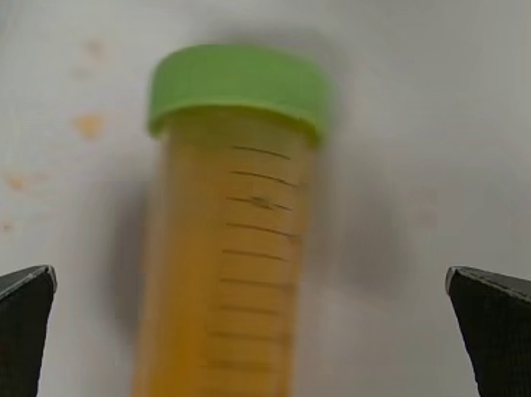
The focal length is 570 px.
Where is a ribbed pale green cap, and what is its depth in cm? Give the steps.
Pixel: (246, 76)
Edge pixels: (153, 86), (331, 97)
Apparent size = √((331 − 153)² + (97 − 86)²) = 178 px
Physical size ≈ 3.5 cm
Depth = focal length × physical size / apparent size = 570 × 3.5 / 178 = 11.2 cm
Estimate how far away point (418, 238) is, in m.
0.121
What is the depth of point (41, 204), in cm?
13.3
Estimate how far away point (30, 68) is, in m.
0.140
